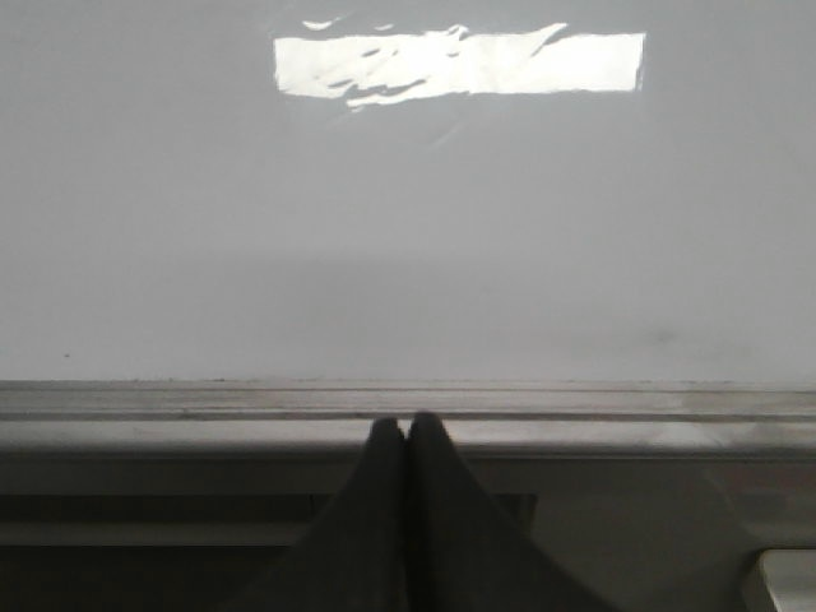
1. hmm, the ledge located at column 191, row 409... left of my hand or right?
Left.
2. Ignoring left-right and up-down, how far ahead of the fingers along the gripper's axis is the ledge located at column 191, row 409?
53mm.
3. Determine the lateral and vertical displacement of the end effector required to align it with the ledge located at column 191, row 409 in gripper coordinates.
61mm left, then 20mm down.
